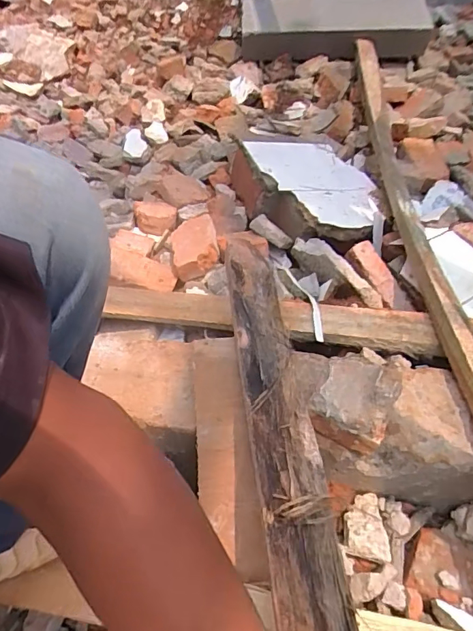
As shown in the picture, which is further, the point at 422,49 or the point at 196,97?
the point at 422,49

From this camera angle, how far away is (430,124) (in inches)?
46.94

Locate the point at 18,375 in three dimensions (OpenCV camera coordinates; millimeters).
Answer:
(-96, 26, 201)

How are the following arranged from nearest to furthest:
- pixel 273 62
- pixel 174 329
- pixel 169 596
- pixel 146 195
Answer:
pixel 169 596, pixel 174 329, pixel 146 195, pixel 273 62

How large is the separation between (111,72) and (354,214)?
0.98m

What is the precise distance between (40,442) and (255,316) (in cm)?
39.0

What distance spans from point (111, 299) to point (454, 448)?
1.769ft

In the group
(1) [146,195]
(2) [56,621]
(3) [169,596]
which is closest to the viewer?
(3) [169,596]

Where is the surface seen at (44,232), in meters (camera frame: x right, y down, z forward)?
(-0.096, -0.042, 0.231)

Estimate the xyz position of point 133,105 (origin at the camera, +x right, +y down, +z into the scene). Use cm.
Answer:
(-28.2, -57.4, 125.7)

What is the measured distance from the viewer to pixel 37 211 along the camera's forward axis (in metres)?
0.23

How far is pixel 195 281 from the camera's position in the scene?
0.84m

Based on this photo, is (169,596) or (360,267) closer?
(169,596)

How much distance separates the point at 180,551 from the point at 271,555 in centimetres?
18.7

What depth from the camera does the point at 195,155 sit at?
1.10m

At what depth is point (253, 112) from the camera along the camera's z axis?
122.9cm

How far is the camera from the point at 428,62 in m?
1.46

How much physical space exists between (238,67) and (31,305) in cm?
155.6

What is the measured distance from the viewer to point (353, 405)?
19.99 inches

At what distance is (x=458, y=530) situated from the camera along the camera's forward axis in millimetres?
552

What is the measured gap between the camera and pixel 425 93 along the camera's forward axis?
132.0 centimetres

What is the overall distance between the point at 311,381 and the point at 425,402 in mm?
144

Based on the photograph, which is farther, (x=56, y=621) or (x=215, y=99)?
(x=215, y=99)
